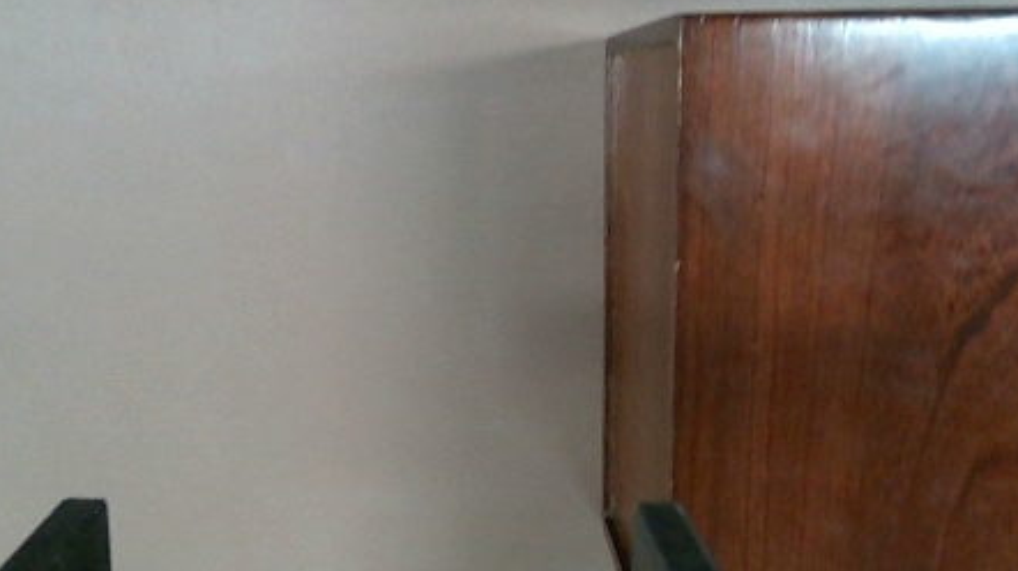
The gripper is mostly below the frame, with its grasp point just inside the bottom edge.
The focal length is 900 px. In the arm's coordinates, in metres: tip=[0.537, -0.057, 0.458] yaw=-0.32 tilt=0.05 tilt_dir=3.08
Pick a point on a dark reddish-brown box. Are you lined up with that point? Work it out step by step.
Dark reddish-brown box: at (883, 219)
Spot straight below the gripper: (445, 234)
Offset right in the picture ≈ 0.203 m
Offset up in the picture ≈ 0.032 m
Picture right, in the arm's axes = (cos(yaw), sin(yaw)) = (cos(-0.32), sin(-0.32)) = (0.949, -0.315)
Picture up, in the arm's axes = (-sin(yaw), cos(yaw)) = (0.315, 0.949)
Move = offset right × picture right + offset up × picture up = 0.203 × (0.949, -0.315) + 0.032 × (0.315, 0.949) = (0.203, -0.034) m
New position = tip + move = (0.537, -0.057) + (0.203, -0.034) = (0.740, -0.091) m
Length of the move = √(0.203² + (-0.034)²) = 0.206 m
Lined up (within 0.02 m)? 0.206 ≥ 0.02, so no
